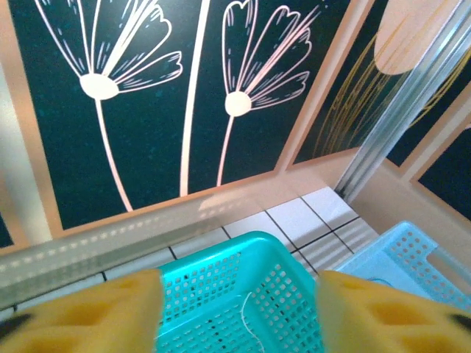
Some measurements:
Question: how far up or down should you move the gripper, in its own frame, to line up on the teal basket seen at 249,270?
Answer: down 21.6 centimeters

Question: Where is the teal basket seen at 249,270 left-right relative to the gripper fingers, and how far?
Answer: right 1.8 centimeters

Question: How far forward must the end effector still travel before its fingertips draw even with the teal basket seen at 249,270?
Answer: 23.0 centimeters

